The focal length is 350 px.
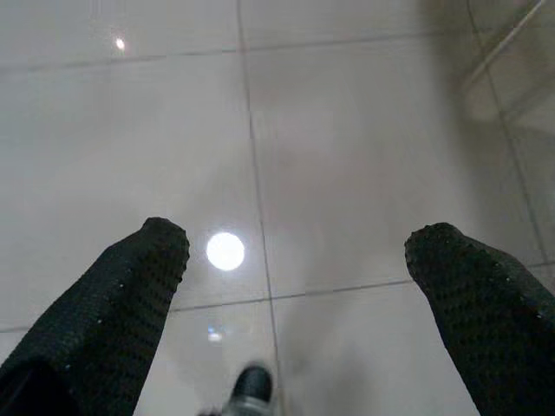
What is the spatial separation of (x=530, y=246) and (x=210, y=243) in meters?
0.702

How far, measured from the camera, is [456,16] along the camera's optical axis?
893 millimetres

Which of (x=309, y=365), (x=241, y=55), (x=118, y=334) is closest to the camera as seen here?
(x=118, y=334)

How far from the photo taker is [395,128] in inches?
32.90

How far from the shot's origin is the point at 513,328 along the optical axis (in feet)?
0.212

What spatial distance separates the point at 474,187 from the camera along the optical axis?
81.4 cm

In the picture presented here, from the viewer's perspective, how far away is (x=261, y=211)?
723 millimetres

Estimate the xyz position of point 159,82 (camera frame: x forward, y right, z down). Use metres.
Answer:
(0.822, -0.275, -0.291)

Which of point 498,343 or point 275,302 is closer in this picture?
point 498,343

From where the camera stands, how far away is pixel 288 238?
0.709 metres

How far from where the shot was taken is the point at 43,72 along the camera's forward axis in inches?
33.12

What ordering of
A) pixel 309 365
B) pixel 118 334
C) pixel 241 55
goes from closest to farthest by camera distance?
1. pixel 118 334
2. pixel 309 365
3. pixel 241 55

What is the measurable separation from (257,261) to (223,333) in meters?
0.149

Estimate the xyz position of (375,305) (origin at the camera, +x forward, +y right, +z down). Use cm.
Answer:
(68.0, 19.4, 19.6)

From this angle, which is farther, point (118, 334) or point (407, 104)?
point (407, 104)

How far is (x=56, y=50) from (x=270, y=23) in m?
0.532

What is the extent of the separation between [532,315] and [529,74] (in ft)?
3.460

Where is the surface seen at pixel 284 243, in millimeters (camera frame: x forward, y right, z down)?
(706, 16, 76)

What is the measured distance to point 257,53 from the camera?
2.759 ft

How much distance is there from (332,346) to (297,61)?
2.127ft

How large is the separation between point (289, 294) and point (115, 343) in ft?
2.083

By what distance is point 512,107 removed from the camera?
849mm

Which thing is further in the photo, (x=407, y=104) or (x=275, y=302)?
(x=407, y=104)
